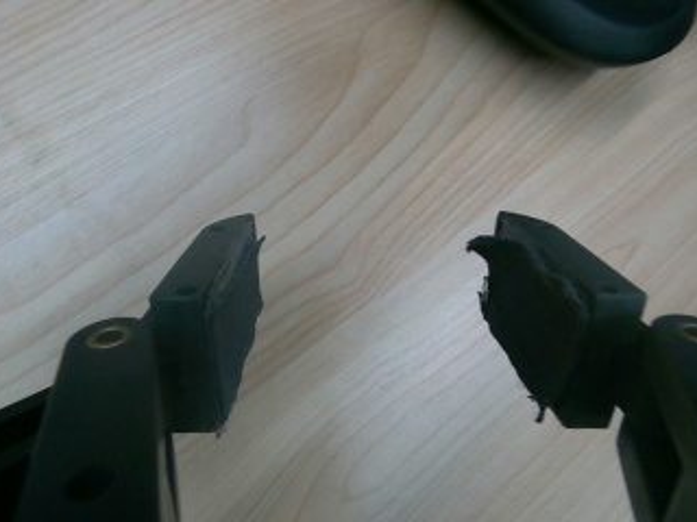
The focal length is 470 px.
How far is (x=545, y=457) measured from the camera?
17.1 centimetres

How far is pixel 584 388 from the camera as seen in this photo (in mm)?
81

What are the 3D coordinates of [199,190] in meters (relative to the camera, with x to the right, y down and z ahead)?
(-0.051, -0.024, 0.163)

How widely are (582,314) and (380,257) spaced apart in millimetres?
99

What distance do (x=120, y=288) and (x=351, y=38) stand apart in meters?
0.127

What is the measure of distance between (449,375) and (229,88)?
0.131 metres

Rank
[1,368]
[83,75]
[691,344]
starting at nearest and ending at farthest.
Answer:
[691,344]
[1,368]
[83,75]

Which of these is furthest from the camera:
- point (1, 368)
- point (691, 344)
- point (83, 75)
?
point (83, 75)

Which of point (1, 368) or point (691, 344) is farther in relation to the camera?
point (1, 368)

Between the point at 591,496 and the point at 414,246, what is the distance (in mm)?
112

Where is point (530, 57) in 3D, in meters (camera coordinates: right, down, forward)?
(0.078, -0.087, 0.201)

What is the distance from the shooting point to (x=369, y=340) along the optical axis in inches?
6.52

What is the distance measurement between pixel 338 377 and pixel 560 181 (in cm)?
12.0

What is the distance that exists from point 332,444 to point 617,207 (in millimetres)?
150

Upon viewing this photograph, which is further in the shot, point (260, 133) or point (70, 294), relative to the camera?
point (260, 133)

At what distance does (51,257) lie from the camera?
5.88 inches

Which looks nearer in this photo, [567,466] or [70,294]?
[70,294]

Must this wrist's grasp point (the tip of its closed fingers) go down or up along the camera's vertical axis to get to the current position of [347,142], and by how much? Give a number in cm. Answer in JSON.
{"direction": "up", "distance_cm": 4.0}

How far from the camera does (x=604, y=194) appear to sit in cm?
19.7

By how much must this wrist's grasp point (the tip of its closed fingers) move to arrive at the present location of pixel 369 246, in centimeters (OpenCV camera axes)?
(0.4, -0.1, 6.4)

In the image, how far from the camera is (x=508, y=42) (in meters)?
0.200

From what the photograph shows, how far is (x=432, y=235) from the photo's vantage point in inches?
6.98

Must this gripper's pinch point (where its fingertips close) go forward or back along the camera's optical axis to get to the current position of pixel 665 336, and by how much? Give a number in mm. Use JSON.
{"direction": "back", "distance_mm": 37}

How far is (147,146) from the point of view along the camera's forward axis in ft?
0.530

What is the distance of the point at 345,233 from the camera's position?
0.559ft

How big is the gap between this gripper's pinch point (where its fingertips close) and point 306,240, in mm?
62

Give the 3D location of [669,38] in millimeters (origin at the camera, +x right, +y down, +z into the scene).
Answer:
(119, -83, 175)
